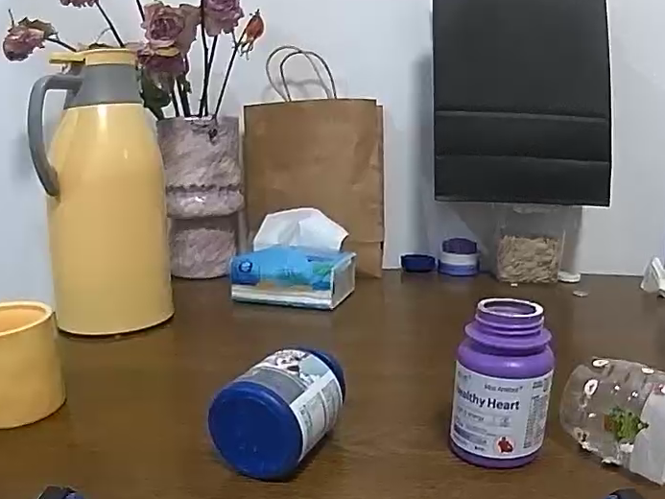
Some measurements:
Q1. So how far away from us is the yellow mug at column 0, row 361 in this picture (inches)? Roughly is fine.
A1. 15 inches or so.

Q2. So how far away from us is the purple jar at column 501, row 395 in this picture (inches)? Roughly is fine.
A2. 14 inches or so.

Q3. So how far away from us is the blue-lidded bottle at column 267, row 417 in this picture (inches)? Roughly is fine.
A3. 13 inches or so.

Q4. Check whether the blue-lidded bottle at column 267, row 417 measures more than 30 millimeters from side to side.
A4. yep

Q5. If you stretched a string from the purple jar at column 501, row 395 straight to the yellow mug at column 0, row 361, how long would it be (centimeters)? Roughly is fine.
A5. roughly 35 centimeters

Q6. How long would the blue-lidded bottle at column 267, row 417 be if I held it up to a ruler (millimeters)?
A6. Somewhere around 94 millimeters.

